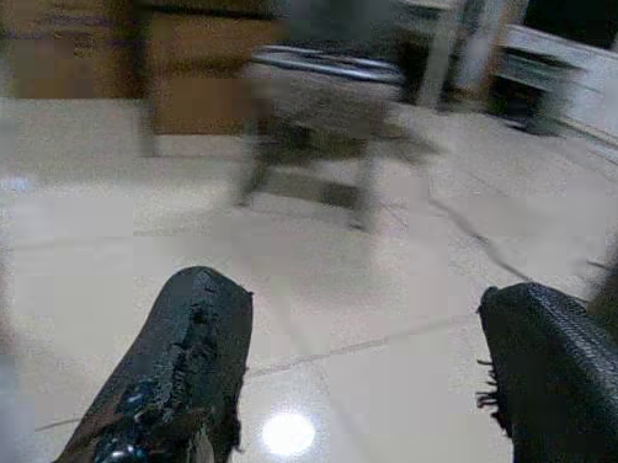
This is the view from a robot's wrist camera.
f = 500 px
### Estimate the camera's range to the spot at [49, 347].
Maybe 94.3 cm.

### is the spot at [305, 430] closer than 200 cm to the camera
Reply YES or NO.
YES

### what depth is the spot at [57, 360] at
Looks like 92.2 cm.

### What's the depth of the spot at [299, 402] in this frame?
About 92.0 cm from the camera.

### Please give distance of the spot at [299, 402] from the spot at [293, 404].
They're about 1.2 cm apart.

